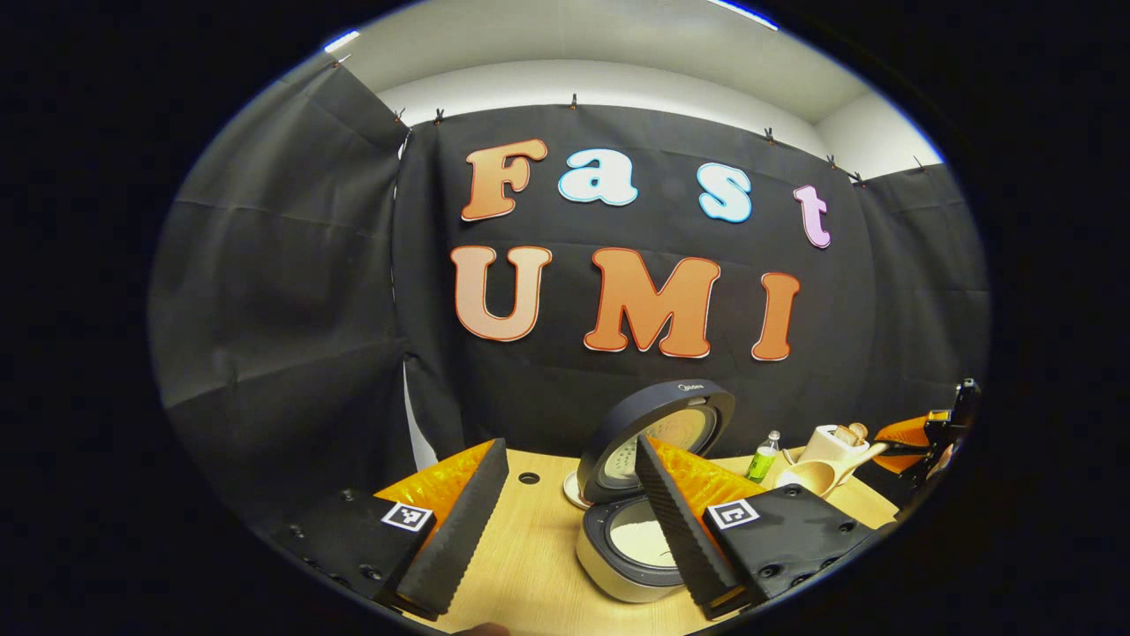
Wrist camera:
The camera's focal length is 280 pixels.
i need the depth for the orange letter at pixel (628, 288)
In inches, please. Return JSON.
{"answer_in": 29.3}

